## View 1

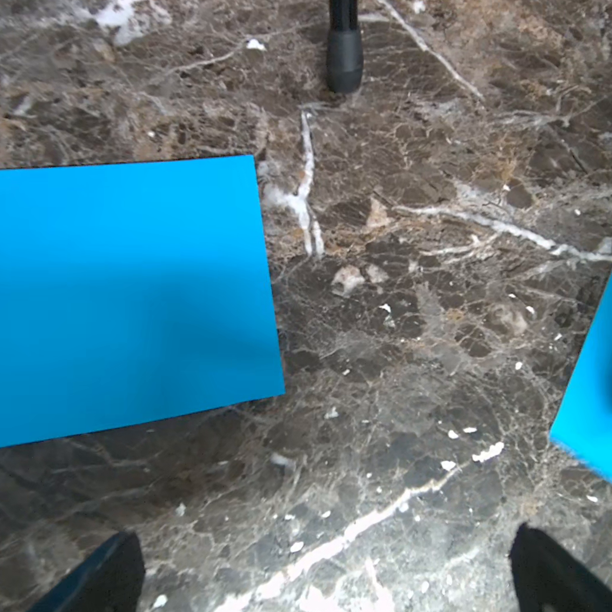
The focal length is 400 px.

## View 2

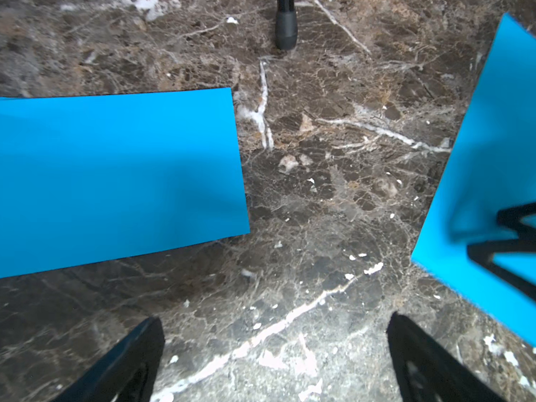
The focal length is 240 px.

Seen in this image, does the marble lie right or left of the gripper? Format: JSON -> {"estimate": "right"}
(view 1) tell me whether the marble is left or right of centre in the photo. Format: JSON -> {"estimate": "right"}
